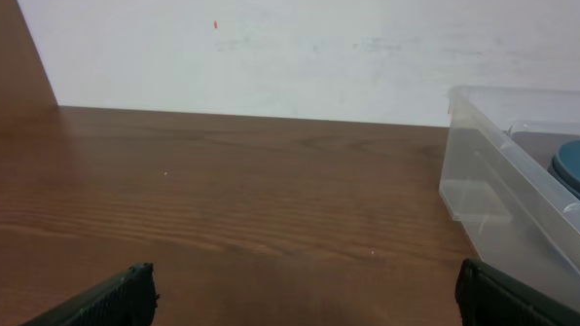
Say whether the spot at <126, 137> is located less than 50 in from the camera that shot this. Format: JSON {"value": true}
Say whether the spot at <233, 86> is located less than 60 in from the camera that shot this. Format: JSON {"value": true}
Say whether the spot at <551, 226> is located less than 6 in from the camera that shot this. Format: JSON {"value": false}
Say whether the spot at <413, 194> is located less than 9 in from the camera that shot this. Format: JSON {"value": false}
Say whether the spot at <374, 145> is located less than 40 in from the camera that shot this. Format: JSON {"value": true}
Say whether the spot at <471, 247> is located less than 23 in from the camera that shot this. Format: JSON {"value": true}
